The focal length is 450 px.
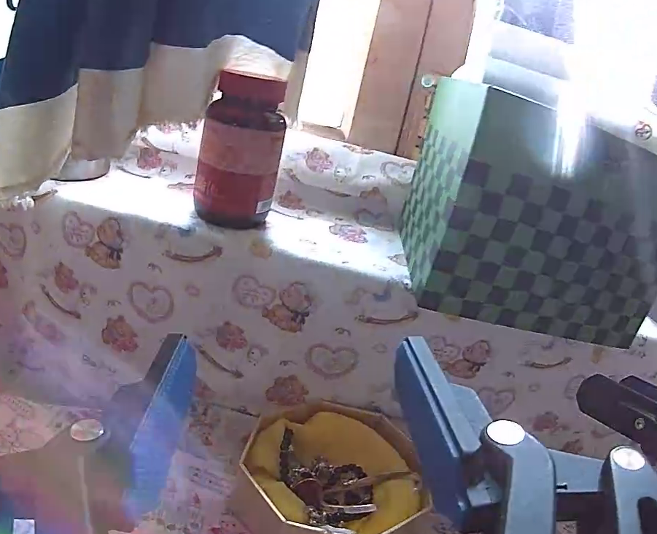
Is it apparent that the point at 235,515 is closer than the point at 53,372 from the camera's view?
Yes

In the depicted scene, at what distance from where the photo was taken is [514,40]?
0.240m

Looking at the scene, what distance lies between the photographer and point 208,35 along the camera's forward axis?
0.695 ft

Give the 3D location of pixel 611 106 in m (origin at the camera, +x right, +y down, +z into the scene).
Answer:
(0.187, -0.098, 0.235)

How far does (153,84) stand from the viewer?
21.7 cm

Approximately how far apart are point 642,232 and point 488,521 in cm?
24.5

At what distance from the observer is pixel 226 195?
11.19 inches

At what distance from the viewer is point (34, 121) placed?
0.602 ft

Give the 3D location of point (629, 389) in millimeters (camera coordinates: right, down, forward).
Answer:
(135, 57, 162)

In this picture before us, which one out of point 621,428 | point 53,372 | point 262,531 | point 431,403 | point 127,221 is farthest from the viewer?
point 53,372

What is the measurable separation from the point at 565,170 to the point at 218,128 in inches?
8.32

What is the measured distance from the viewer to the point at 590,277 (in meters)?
0.248

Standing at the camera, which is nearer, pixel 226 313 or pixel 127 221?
pixel 127 221

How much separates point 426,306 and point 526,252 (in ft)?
0.222

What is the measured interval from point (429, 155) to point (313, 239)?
0.342 feet

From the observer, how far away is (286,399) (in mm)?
324

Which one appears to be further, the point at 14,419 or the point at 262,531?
the point at 14,419

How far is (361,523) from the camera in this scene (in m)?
0.235

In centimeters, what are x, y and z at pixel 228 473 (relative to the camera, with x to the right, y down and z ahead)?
(-6.6, 14.4, 28.1)

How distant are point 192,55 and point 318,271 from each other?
15.1 centimetres

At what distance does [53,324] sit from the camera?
310mm

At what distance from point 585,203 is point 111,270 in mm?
309

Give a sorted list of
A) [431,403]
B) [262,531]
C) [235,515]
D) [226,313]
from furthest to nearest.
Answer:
[226,313]
[235,515]
[262,531]
[431,403]
